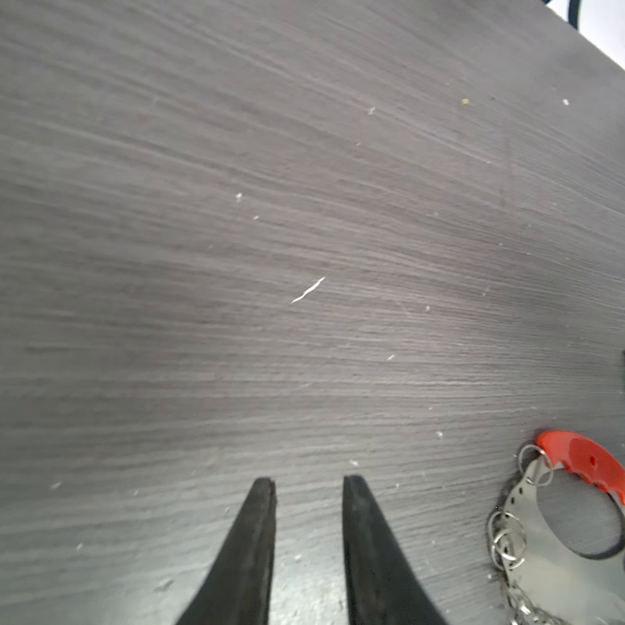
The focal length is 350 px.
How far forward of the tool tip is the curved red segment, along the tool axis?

11.8 centimetres

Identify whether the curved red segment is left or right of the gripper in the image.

Right

